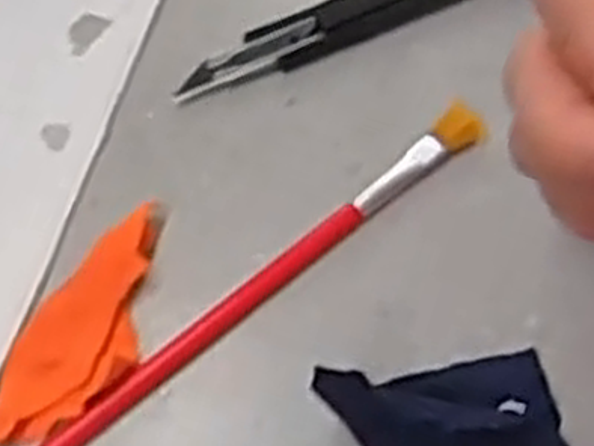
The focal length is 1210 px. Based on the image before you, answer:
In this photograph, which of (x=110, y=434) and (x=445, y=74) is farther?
(x=445, y=74)

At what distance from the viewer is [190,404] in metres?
0.320

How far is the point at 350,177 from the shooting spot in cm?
34.8

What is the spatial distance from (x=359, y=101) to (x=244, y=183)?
0.042 m

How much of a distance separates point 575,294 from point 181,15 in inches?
5.74

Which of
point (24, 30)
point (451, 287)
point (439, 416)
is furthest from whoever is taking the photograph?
point (24, 30)

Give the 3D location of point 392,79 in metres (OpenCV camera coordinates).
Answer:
(0.028, -0.043, 0.356)

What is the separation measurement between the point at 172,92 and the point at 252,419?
101mm

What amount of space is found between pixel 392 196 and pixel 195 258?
0.058 metres

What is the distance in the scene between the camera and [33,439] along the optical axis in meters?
0.314

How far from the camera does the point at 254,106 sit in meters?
0.356

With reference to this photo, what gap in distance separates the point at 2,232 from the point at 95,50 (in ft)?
0.208

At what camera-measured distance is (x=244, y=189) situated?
347 mm

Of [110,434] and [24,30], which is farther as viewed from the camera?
[24,30]

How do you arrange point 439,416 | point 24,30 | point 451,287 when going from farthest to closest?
point 24,30 > point 451,287 > point 439,416

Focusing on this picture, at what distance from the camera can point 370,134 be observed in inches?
13.82

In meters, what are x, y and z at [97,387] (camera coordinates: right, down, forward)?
(-0.051, 0.042, 0.315)

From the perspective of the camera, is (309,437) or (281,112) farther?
(281,112)

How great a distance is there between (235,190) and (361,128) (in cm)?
4.1

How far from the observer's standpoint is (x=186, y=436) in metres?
0.317

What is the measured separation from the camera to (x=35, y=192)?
0.346m

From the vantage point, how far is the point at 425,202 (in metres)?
0.339

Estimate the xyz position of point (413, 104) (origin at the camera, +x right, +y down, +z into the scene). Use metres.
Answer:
(0.034, -0.035, 0.353)
